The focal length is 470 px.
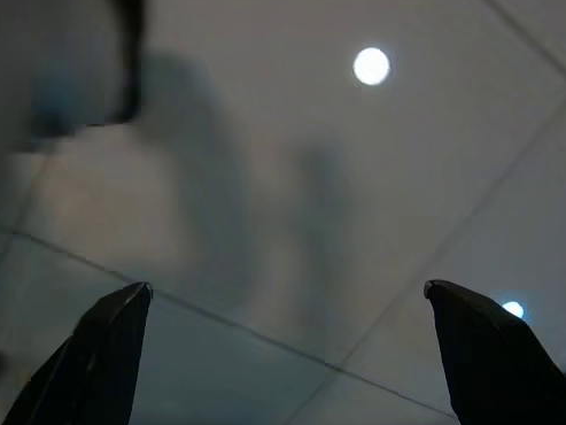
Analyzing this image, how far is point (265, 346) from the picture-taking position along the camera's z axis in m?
0.791

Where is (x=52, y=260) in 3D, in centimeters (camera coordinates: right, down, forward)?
(-32.6, 6.7, 63.3)

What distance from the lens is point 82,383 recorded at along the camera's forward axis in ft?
0.240

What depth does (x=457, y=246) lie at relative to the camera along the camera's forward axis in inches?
30.13

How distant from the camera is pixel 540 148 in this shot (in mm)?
723

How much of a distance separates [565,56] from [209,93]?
48.9cm

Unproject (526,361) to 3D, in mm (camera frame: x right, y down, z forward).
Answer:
(43, 26, 84)

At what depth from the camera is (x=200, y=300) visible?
72.2 cm

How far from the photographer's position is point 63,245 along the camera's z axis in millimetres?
622

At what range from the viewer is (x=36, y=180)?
0.555 m

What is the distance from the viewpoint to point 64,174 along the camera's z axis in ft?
1.879

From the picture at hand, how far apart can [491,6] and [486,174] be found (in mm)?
232

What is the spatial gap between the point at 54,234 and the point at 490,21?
641 millimetres

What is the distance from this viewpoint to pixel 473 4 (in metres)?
0.616

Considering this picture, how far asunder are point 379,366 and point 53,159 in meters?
0.643

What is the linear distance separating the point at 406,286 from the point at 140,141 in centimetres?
48.6

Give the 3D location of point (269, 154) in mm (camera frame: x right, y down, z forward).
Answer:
(-20, -79, 641)
